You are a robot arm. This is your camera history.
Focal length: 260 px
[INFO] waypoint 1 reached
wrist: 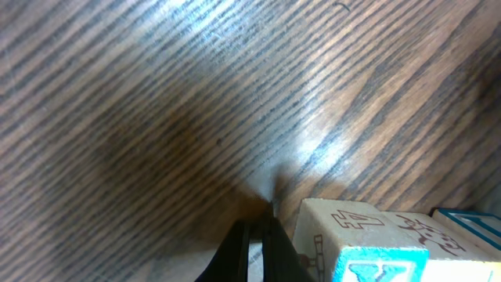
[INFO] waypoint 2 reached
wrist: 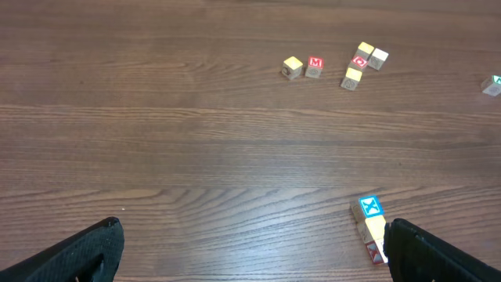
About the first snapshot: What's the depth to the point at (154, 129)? roughly 3.3 inches
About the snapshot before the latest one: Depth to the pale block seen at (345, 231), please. roughly 3.0 inches
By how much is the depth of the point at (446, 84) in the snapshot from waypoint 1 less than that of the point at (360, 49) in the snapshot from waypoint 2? 18.6 inches
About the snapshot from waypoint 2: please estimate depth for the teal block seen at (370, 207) roughly 14.8 inches
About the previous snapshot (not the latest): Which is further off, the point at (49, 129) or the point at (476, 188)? the point at (476, 188)
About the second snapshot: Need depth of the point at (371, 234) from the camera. roughly 14.0 inches
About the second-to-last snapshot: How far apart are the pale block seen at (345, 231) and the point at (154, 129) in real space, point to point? roughly 2.7 inches
